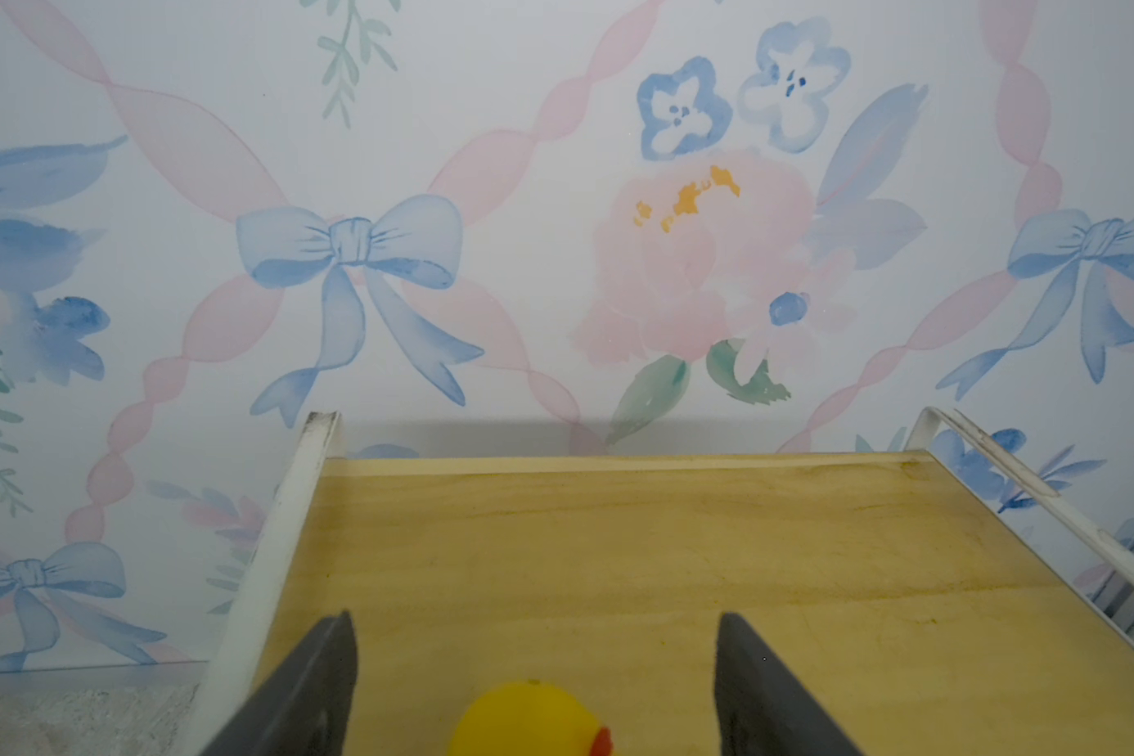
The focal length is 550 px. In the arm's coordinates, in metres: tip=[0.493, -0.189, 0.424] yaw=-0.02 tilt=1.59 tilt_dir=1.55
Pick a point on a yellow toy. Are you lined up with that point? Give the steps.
Yellow toy: pixel (531, 746)
Where the gripper would land if lowered vertically: (520, 740)
Error right in the image ≈ 0.002 m
Error up in the image ≈ 0.000 m
Image right, in the arm's axes = (cos(yaw), sin(yaw)) = (cos(-0.02), sin(-0.02)) = (1.000, -0.020)
Image up, in the arm's axes = (-sin(yaw), cos(yaw)) = (0.020, 1.000)
Move = error right · image right + error up · image up = 0.002 · (1.000, -0.020) + 0.000 · (0.020, 1.000) = (0.002, 0.000) m
Goal = tip + move = (0.493, -0.189) + (0.002, 0.000) = (0.495, -0.189) m
Length of the move = √(0.002² + 0.000²) = 0.002 m
Lined up (within 0.02 m)? 0.002 < 0.02, so yes
